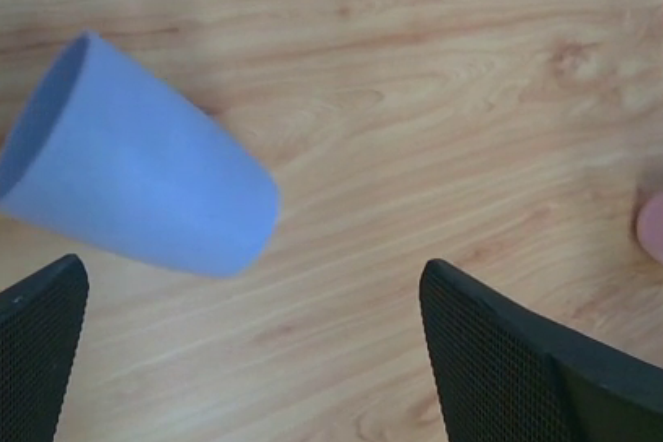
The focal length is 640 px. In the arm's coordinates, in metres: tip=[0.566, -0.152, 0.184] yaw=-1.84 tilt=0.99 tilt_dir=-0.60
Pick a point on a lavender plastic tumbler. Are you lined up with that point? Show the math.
Lavender plastic tumbler: at (112, 164)
Where the gripper would land, going straight down: (131, 251)
Gap right in the image: about -0.013 m
Gap up in the image: about 0.031 m
Image right, in the arm's axes = (cos(yaw), sin(yaw)) = (cos(-1.84), sin(-1.84)) = (-0.266, -0.964)
Image up, in the arm's axes = (-sin(yaw), cos(yaw)) = (0.964, -0.266)
Move = gap right * image right + gap up * image up = -0.013 * (-0.266, -0.964) + 0.031 * (0.964, -0.266) = (0.033, 0.004) m
Target = tip + move = (0.566, -0.152) + (0.033, 0.004) = (0.599, -0.148) m
Length of the move = sqrt(0.033^2 + 0.004^2) = 0.033 m
Lined up (within 0.02 m)? 0.033 >= 0.02, so no
